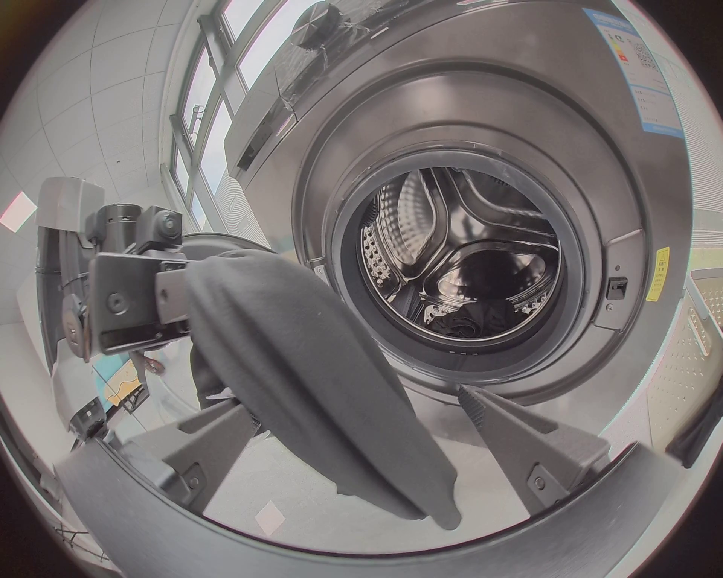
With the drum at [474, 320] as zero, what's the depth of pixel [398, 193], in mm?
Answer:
110 millimetres.
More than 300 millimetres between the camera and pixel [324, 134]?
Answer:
No.
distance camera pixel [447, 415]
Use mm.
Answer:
356 millimetres.
